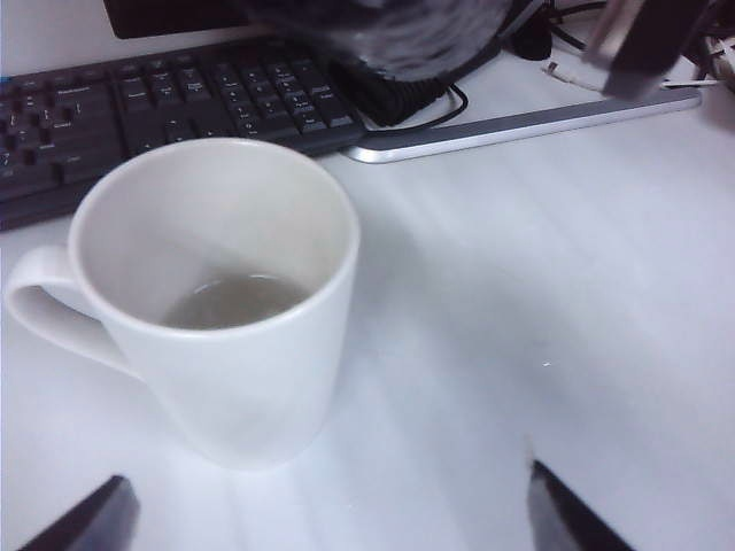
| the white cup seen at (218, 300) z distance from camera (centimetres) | 22.8 |
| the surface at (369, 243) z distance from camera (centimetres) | 32.3 |
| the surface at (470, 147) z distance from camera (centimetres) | 39.1 |
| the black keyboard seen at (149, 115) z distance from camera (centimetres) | 33.1 |
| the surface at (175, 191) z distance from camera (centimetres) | 18.6 |
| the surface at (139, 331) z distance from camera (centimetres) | 13.6 |
